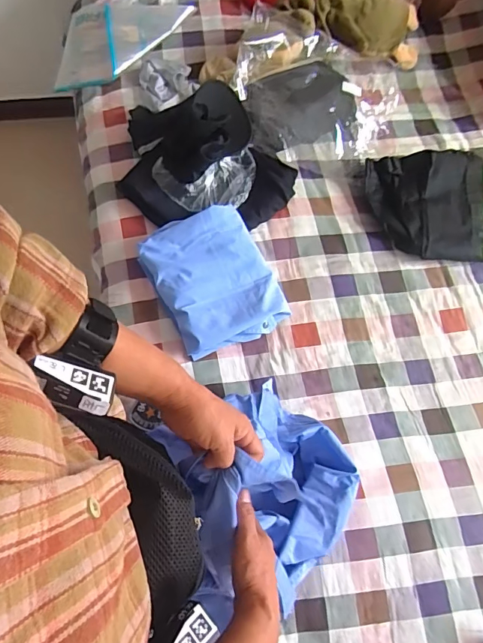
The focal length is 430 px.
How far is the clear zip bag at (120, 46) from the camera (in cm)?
104.9
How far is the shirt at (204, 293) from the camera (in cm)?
83.9
